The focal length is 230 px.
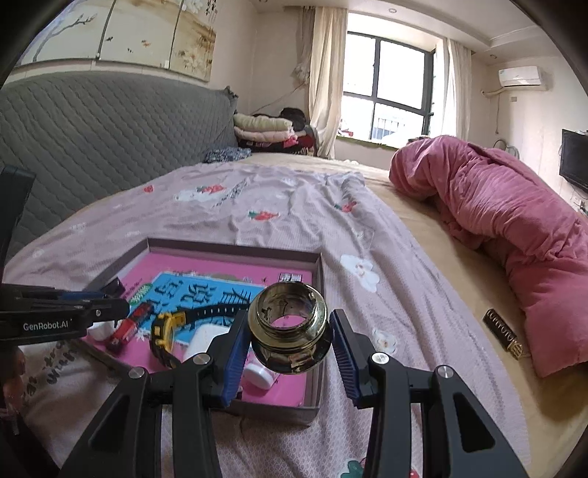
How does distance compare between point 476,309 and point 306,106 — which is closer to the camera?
point 476,309

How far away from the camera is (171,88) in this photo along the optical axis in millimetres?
842

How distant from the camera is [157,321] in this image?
0.169 metres

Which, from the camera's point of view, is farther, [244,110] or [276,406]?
[244,110]

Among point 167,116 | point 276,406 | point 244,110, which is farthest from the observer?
point 244,110

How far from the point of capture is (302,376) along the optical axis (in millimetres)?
180

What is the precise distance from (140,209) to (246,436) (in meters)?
0.604

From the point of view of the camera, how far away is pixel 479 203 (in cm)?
39.5

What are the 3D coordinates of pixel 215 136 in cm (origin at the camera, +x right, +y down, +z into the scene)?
(-54.7, -86.1, 137.3)

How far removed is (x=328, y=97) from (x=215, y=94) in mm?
1417

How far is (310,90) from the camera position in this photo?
84.14 inches

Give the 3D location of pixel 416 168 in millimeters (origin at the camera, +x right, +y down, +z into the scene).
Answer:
(457, -325, 694)

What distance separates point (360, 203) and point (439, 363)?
465mm

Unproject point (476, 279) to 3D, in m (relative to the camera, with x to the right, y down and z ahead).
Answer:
(0.402, 0.048, 0.370)

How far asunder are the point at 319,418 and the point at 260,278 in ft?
0.662

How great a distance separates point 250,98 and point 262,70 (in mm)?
448

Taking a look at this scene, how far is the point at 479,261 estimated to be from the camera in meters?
0.440

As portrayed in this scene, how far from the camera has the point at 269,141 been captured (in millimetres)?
1729

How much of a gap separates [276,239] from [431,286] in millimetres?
300

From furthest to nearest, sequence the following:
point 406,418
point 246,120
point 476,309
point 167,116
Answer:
point 246,120
point 167,116
point 476,309
point 406,418

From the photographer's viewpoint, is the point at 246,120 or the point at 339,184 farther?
the point at 246,120

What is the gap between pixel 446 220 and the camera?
25.16 inches

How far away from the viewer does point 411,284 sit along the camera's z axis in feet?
1.002
